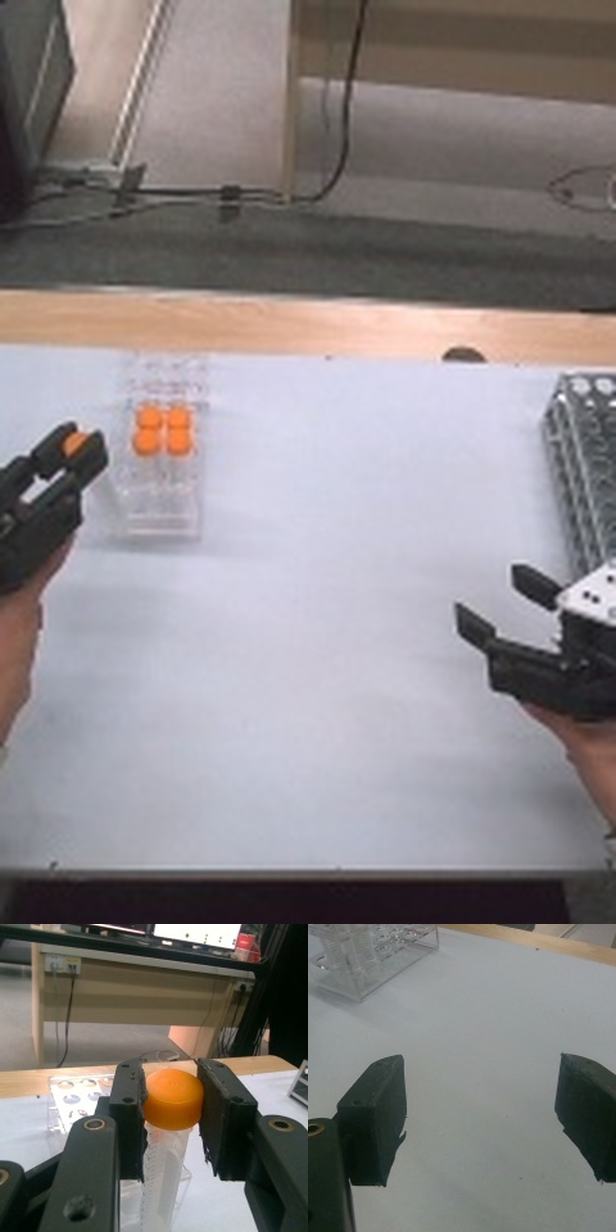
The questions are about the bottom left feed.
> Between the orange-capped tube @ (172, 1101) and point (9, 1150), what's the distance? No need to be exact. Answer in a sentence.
Measured point to point, the orange-capped tube @ (172, 1101) and point (9, 1150) are 0.25 m apart.
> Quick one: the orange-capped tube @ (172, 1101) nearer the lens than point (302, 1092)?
Yes
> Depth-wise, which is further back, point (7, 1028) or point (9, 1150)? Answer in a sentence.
From the camera's viewpoint, the farther of point (7, 1028) and point (9, 1150) is point (7, 1028).
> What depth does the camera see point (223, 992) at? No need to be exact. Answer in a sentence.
From the lens, point (223, 992) is about 1.78 m away.
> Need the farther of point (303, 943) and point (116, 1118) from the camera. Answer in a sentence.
Of point (303, 943) and point (116, 1118), the more remote from the camera is point (303, 943).
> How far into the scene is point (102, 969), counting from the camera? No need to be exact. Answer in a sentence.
From the lens, point (102, 969) is about 1.43 m away.
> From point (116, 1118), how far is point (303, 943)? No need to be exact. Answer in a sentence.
The 3D distance between point (116, 1118) and point (303, 943) comes to 1.54 m.
